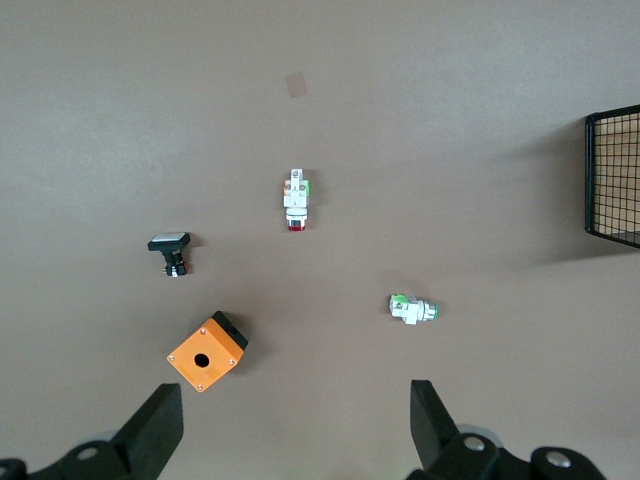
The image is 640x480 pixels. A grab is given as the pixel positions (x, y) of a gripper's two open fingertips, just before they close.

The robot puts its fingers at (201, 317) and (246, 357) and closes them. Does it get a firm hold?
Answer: Yes

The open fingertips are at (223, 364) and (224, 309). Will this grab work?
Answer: No

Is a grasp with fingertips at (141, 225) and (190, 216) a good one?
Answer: No

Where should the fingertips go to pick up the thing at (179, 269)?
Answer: [[149, 253], [198, 243]]

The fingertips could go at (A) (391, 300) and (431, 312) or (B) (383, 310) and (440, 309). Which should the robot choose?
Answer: B

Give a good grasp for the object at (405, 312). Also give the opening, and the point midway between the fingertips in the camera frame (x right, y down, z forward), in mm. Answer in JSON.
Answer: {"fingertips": [[384, 302], [438, 310]], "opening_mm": 78, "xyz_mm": [128, 90, 560]}

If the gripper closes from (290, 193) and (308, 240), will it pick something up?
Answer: No

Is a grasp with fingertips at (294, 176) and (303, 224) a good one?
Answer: No

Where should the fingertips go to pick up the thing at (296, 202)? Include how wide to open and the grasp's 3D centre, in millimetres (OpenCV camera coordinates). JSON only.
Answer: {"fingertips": [[279, 199], [317, 199]], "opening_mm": 53, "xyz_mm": [-34, -62, 538]}

